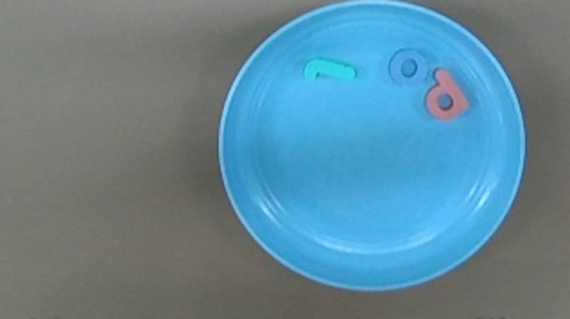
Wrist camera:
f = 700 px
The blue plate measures twenty centimetres across.
